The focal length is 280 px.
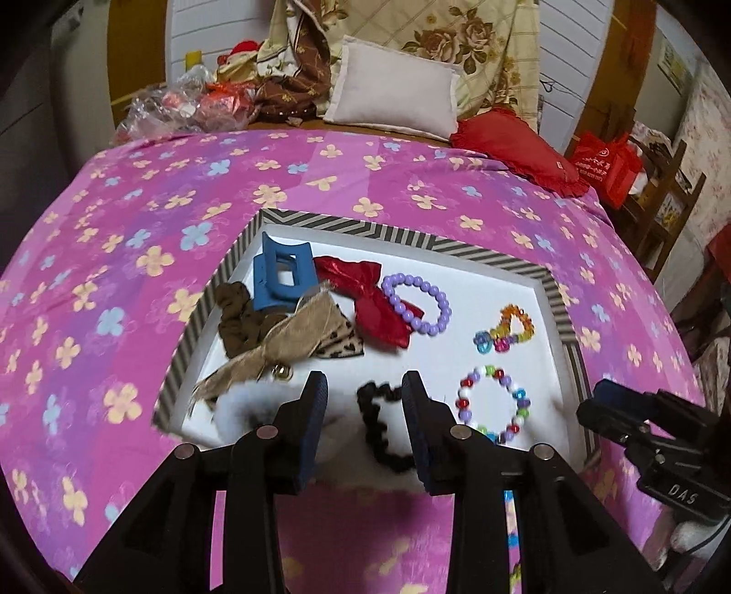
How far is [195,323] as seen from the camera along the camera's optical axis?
0.177 metres

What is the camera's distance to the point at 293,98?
595mm

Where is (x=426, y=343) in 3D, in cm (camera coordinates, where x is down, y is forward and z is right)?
(3.1, 23.2, 5.1)

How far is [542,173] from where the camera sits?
1.817ft

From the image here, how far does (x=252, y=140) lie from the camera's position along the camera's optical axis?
18.54 inches

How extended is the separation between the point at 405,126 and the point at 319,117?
254 mm

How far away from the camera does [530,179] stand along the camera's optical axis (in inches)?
21.82

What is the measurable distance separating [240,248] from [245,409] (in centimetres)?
15.4

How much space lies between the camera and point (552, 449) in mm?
61

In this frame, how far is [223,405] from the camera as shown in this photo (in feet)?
0.416

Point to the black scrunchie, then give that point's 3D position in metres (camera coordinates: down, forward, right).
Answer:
[381,427], at (0.081, 0.177, 0.011)

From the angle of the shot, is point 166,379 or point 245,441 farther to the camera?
point 166,379

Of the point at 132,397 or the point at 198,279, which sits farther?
the point at 198,279

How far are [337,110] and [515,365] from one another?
0.784 m

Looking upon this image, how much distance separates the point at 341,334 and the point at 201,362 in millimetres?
111

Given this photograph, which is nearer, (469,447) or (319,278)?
(469,447)

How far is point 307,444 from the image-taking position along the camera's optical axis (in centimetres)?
8.1

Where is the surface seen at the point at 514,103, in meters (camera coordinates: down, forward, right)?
(-0.721, 0.698, 0.527)
